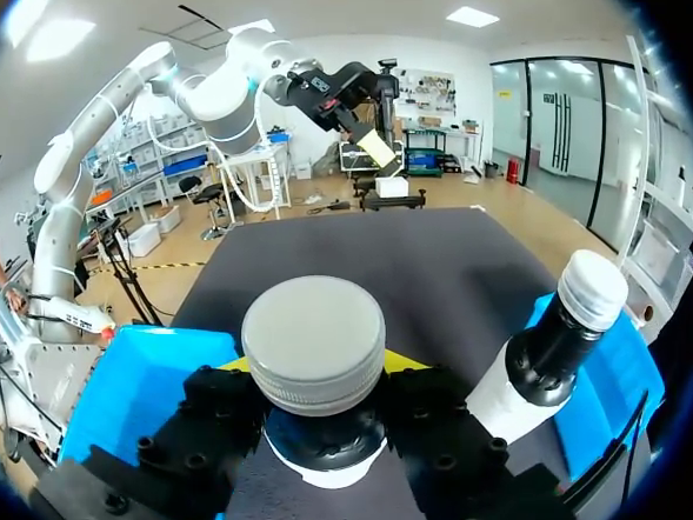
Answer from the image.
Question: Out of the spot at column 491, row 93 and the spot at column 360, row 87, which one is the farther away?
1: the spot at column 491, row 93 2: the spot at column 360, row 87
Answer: 1

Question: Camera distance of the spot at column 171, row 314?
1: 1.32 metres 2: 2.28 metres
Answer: 1

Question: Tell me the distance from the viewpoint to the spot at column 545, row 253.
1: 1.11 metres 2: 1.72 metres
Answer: 2

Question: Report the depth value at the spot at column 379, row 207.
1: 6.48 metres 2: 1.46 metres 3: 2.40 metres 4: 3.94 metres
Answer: 3

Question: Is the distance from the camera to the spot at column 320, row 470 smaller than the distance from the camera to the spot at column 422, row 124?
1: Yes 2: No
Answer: 1

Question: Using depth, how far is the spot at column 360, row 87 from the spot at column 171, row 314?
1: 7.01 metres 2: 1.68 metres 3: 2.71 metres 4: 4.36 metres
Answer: 2

